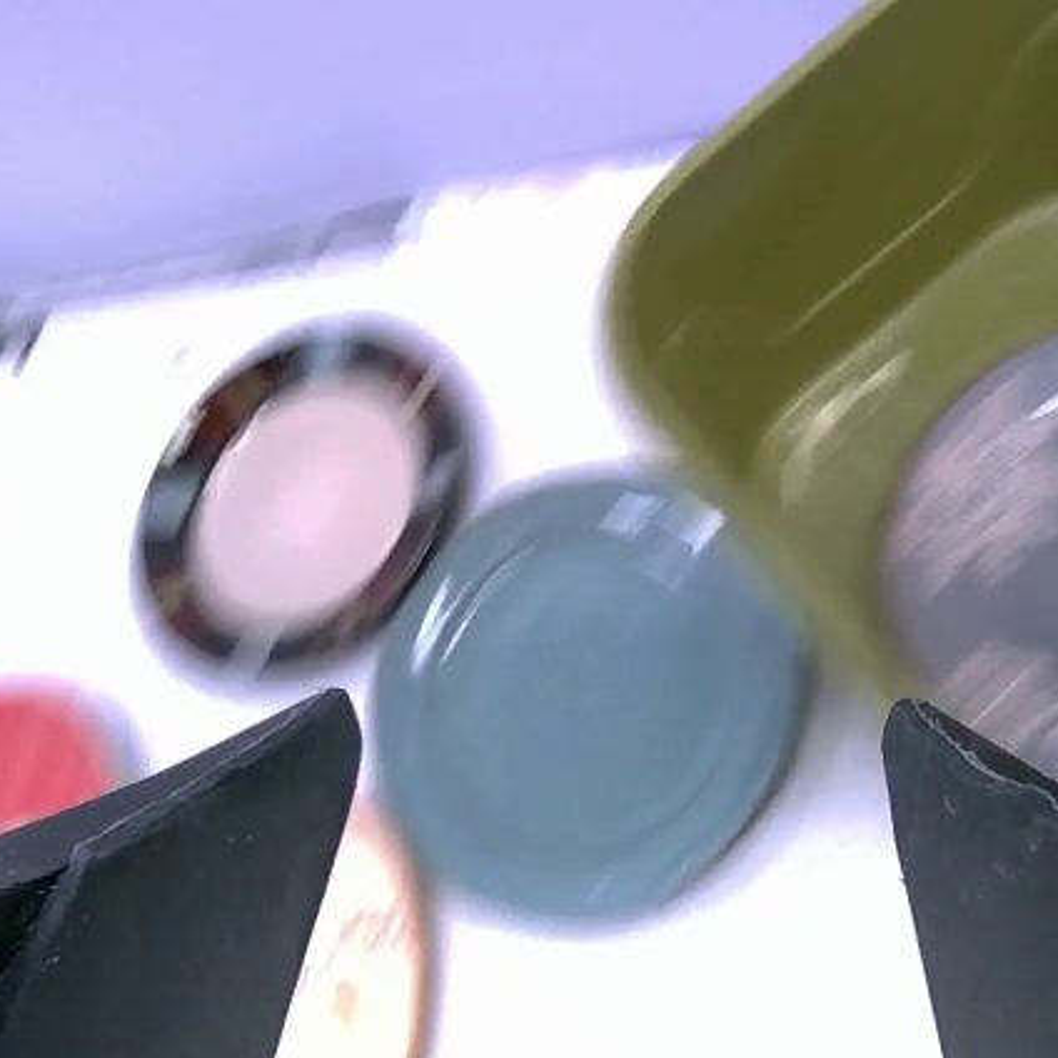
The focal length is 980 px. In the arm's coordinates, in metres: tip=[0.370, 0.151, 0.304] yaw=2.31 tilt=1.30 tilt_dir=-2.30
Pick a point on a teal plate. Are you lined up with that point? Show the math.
Teal plate: pixel (595, 672)
Where the gripper would land if lowered straight down: (885, 910)
Error right in the image ≈ -0.125 m
Error up in the image ≈ 0.111 m
Image right, in the arm's axes = (cos(yaw), sin(yaw)) = (cos(2.31), sin(2.31)) = (-0.674, 0.739)
Image up, in the arm's axes = (-sin(yaw), cos(yaw)) = (-0.739, -0.674)
Move = error right · image right + error up · image up = -0.125 · (-0.674, 0.739) + 0.111 · (-0.739, -0.674) = (0.002, -0.167) m
Goal = tip + move = (0.370, 0.151) + (0.002, -0.167) = (0.372, -0.016) m
Length of the move = √(0.002² + (-0.167)²) = 0.167 m
Lined up (within 0.02 m)? 0.167 ≥ 0.02, so no
